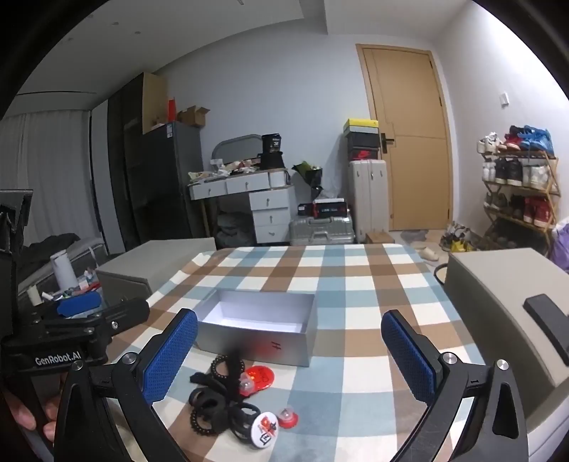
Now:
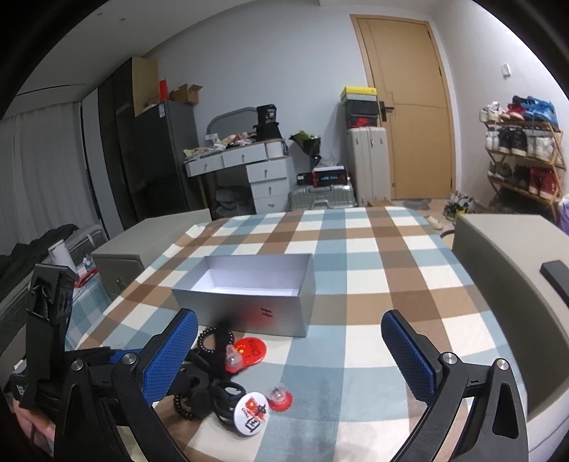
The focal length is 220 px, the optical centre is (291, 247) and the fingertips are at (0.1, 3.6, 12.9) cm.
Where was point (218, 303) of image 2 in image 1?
[229, 335]
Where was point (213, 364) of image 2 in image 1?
[229, 388]
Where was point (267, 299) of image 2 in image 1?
[274, 334]
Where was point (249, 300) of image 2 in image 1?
[258, 334]
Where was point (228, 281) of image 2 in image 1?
[236, 313]
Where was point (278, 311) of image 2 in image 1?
[284, 344]
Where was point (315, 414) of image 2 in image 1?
[317, 430]
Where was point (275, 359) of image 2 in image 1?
[282, 385]
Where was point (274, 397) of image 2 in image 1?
[283, 417]
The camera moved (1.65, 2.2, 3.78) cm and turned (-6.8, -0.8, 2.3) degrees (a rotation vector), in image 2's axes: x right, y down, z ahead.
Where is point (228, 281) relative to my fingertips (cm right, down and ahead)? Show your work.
Match in image 1: (236, 313)
Lens distortion: small
With the camera's turn undone = (236, 313) rotated by (6.8, 0.8, -2.3) degrees = (243, 287)
Disparity in x = 243 - 228 = 15 px
Pixels from centre = 243 - 291 = -48 px
Depth = (focal length * move right - pixels from centre * move ahead) / disparity = (220 * 1.65 - (-48) * 3.78) / 15 = (363 - (-181.44)) / 15 = 544.44 / 15 = 36.3 cm
Right of the camera ~ -10.8 cm
Down from the camera ~ 5.9 cm
From the fingertips = (right, down, depth) - fingertips = (-10.8, 5.9, 36.3) - (0.1, 3.6, 12.9) = (-10.9, 2.3, 23.4) cm
Between the fingers? no
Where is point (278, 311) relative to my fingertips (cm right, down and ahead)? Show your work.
Match in image 1: (284, 344)
Lens distortion: too large to triangulate
Estimated depth ~ 23.5 cm
Right of the camera ~ -1.4 cm
Down from the camera ~ 7.2 cm
From the fingertips = (right, down, depth) - fingertips = (-1.4, 7.2, 23.5) - (0.1, 3.6, 12.9) = (-1.5, 3.6, 10.6) cm
Between the fingers? no
